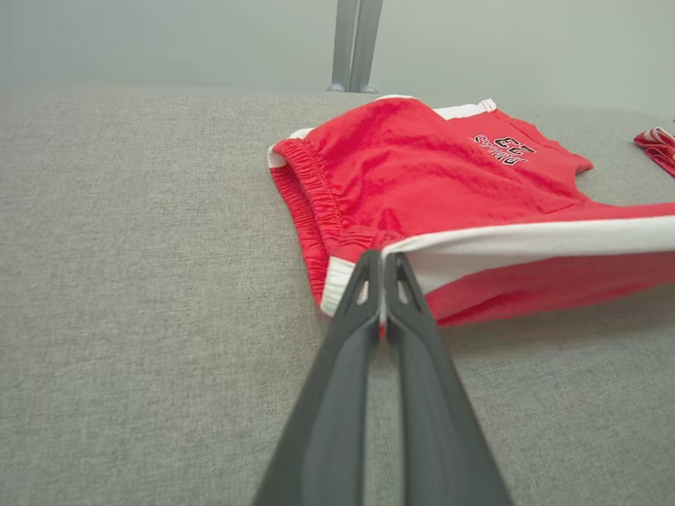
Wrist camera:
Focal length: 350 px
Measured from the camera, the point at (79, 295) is 7.7 in away.
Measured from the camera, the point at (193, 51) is 23.2 in away.
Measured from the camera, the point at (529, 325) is 8.2 in away.
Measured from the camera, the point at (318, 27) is 23.0 in away.
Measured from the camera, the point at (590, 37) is 25.4 in away.
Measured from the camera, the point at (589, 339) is 8.1 in away.
